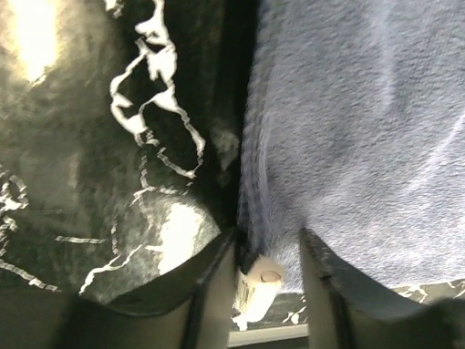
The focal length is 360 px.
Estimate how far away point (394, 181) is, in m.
0.142
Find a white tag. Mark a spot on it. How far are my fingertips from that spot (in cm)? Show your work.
Where the fingertips would meet: at (266, 237), depth ≈ 14.9 cm
White tag: at (258, 287), depth ≈ 14.3 cm
Forward = object depth - fingertip depth = 14.3 - 14.9 = -0.6 cm
Right of the fingertips ≈ -0.3 cm
Down from the fingertips ≈ 1.9 cm
Straight-line distance = √(forward² + right² + down²) = √((-0.6)² + (-0.3)² + 1.9²) = 2.0 cm
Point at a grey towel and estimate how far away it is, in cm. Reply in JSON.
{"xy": [402, 133], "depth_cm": 12.7}
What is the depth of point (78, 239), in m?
0.130
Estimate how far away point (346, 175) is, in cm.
13.3
